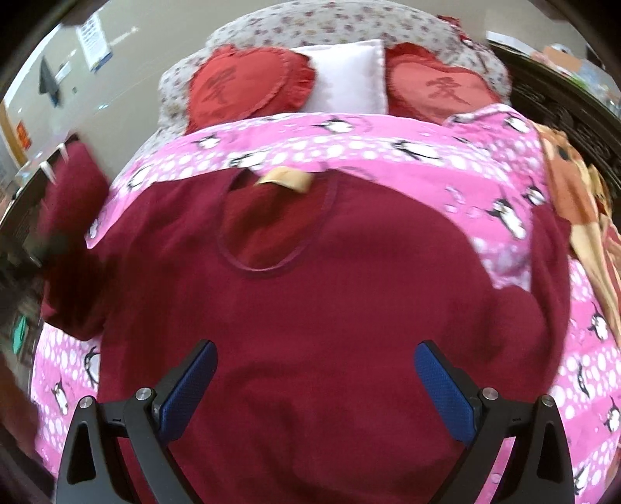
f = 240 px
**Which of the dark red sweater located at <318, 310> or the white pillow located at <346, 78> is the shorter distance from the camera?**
dark red sweater

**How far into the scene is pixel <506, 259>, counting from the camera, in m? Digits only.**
0.177

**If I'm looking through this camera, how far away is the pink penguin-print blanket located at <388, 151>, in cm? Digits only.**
21.1

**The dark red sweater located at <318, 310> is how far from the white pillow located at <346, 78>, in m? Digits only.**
0.624

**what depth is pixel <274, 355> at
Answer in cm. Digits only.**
16.7

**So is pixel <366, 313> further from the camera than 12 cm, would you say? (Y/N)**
Y

